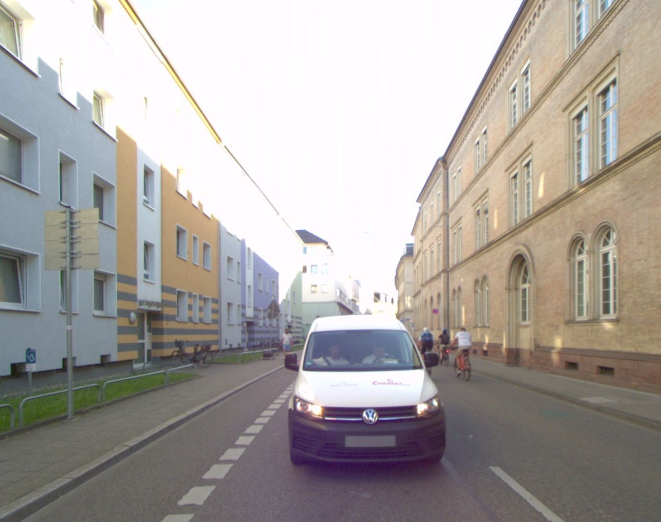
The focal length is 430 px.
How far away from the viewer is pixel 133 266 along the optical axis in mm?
14731

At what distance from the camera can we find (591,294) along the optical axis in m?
12.7

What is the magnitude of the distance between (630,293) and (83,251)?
12.2 meters

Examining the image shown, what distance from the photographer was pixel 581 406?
9150 millimetres

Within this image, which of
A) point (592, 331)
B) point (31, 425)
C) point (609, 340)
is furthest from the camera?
point (592, 331)

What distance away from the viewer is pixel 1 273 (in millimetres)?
10156

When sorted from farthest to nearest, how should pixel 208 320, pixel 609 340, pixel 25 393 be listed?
pixel 208 320 > pixel 609 340 > pixel 25 393

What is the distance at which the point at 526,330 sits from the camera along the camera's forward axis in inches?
721

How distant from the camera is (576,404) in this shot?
9345mm

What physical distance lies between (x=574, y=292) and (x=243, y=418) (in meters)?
11.4

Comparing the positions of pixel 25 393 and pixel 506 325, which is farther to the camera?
pixel 506 325

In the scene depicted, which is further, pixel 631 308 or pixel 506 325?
pixel 506 325

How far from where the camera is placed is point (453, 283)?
98.9 ft

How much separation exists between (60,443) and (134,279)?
9424 mm

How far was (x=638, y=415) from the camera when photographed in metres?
8.04

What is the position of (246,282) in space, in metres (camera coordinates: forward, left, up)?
(29.39, 5.67, -1.64)

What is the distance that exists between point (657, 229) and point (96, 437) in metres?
12.3

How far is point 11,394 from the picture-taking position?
9.15 metres

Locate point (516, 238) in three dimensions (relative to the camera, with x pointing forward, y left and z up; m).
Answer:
(18.91, -7.94, 0.84)

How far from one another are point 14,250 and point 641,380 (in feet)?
48.3

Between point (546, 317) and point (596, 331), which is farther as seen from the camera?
point (546, 317)

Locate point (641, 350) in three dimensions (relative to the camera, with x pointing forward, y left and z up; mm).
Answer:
(10319, -7575, -2218)

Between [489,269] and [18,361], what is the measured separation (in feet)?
65.7
